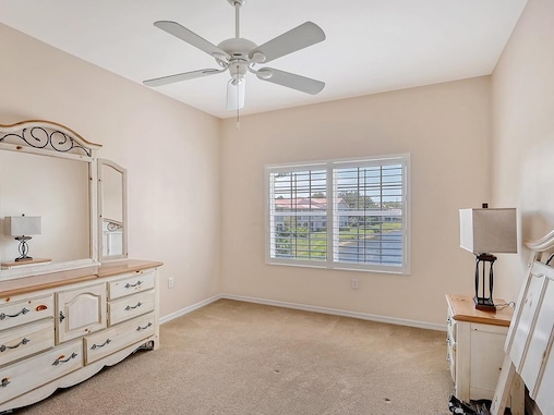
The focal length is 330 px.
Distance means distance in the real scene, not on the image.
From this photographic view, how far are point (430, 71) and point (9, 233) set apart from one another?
4.01 meters

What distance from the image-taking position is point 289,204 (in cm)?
458

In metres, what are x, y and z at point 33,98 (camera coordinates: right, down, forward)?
(-2.02, -0.90, 2.64)

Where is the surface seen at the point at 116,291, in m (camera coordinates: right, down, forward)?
(-1.37, 0.71, 2.76)

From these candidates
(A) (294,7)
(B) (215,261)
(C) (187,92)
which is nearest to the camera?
(A) (294,7)

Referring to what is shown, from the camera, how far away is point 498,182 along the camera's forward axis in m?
3.20

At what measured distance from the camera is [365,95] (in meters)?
4.04

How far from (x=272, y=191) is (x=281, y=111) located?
3.63 ft

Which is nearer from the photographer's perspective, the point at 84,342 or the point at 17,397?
the point at 17,397

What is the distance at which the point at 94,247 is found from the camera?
2991 millimetres

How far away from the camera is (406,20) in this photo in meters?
2.47

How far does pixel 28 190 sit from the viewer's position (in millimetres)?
2544

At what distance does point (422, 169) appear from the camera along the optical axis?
3.81 m

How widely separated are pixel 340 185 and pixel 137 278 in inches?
102

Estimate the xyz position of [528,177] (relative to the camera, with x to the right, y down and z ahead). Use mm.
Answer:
(1718, -210, 2345)

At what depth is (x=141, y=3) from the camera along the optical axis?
2.20 metres

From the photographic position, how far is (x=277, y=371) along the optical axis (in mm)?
2750

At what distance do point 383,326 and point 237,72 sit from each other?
3.17 m

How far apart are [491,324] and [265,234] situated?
2.94m

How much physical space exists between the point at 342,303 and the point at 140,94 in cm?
346

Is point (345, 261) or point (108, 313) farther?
point (345, 261)

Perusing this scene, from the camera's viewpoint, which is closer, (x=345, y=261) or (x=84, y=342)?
(x=84, y=342)

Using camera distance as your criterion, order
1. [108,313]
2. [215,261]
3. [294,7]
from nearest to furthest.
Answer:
[294,7] < [108,313] < [215,261]
